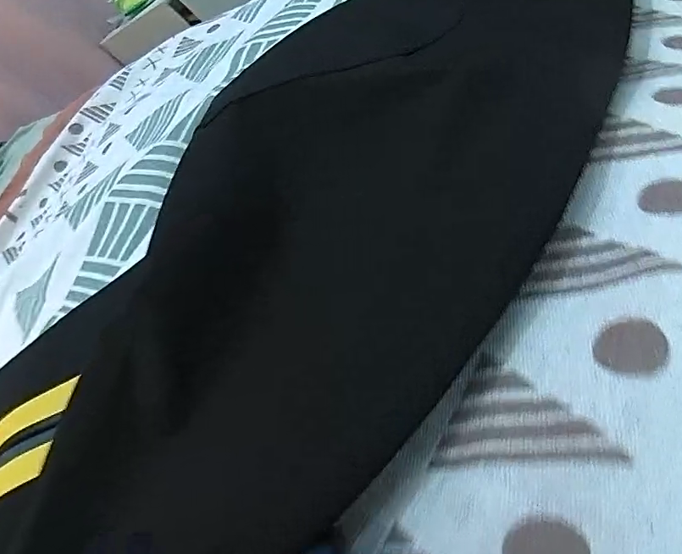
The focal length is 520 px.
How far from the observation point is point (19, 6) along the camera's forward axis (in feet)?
3.753

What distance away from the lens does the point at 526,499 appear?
0.324 feet

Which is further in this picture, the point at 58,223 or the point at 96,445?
the point at 58,223

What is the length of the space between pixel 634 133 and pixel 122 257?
266mm

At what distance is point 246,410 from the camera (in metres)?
0.155

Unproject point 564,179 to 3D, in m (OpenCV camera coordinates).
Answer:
(0.067, -0.032, 0.145)

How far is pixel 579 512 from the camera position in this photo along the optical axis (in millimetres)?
91

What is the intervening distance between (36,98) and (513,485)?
59.61 inches

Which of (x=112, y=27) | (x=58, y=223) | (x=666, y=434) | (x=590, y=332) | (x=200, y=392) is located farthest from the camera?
(x=112, y=27)

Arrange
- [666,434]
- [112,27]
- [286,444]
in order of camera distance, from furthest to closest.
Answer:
1. [112,27]
2. [286,444]
3. [666,434]

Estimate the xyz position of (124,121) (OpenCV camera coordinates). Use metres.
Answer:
(-0.192, -0.156, 0.453)

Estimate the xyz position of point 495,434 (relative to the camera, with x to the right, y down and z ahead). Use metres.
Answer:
(0.036, 0.033, 0.112)

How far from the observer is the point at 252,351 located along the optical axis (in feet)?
0.552

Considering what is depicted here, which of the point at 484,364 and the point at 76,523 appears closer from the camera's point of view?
the point at 484,364

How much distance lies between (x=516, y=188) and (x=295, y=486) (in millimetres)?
110

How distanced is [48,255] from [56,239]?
0.016m

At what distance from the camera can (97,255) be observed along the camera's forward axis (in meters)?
0.313

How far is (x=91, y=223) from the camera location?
1.139ft

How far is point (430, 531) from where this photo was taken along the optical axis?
10.4 centimetres

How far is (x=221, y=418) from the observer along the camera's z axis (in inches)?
6.30

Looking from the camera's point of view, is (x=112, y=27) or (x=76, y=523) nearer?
(x=76, y=523)

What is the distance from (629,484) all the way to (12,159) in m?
1.131

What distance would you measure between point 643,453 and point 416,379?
6.3 cm
